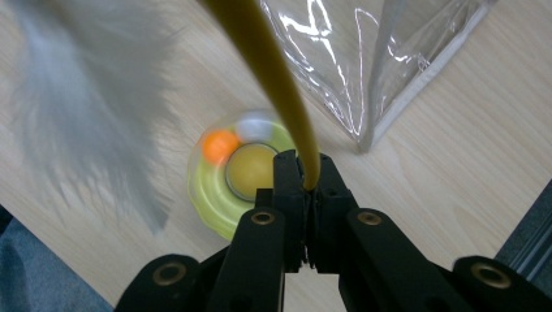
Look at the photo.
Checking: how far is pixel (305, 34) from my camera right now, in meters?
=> Approximately 0.255 meters
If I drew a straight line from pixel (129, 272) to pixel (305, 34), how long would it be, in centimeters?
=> Approximately 24.9 centimeters
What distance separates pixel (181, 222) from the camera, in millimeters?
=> Approximately 229 millimeters
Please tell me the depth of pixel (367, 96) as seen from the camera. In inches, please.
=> Approximately 10.0 inches
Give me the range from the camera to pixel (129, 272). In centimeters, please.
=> Approximately 22.1 centimeters
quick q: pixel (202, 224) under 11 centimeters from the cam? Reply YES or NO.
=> NO
